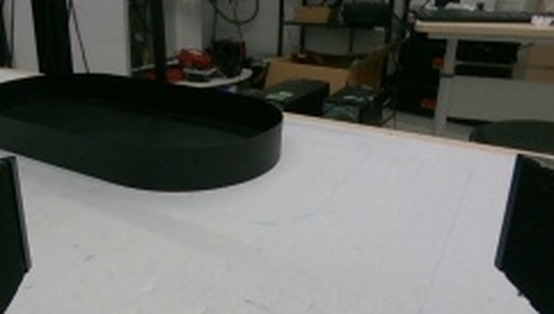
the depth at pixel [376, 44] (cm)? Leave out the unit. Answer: 300.4
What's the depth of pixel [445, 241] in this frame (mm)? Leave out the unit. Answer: 273
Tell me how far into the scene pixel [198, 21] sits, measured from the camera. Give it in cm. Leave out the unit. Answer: 309.2
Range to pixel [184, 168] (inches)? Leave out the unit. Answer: 12.1
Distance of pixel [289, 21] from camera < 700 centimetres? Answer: Yes
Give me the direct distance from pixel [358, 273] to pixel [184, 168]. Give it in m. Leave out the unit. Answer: 0.126
